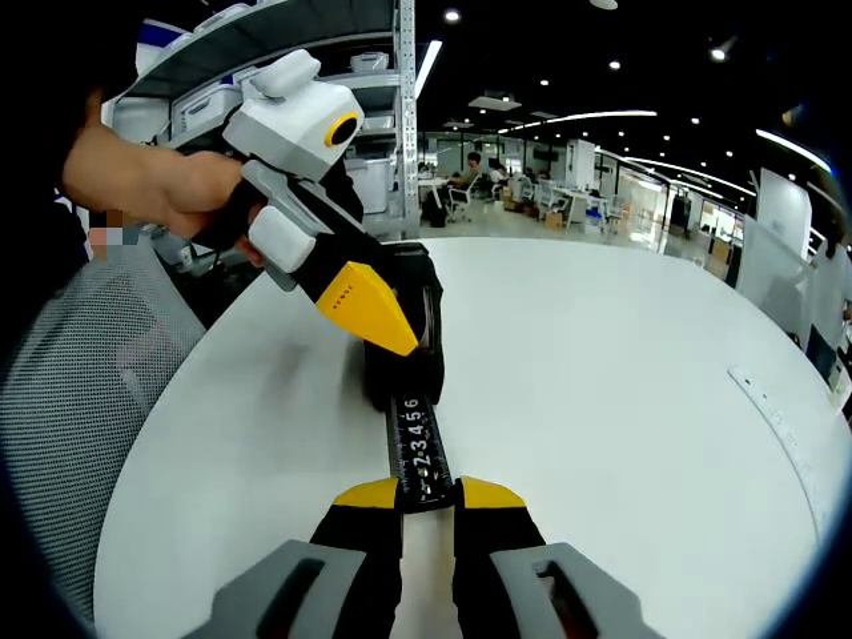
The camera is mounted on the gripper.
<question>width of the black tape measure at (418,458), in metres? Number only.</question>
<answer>0.025</answer>
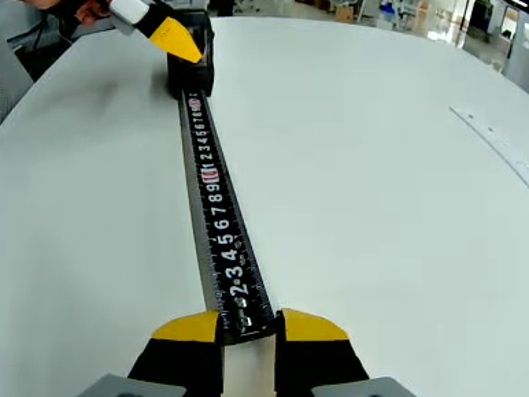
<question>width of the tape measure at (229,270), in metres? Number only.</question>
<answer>0.026</answer>
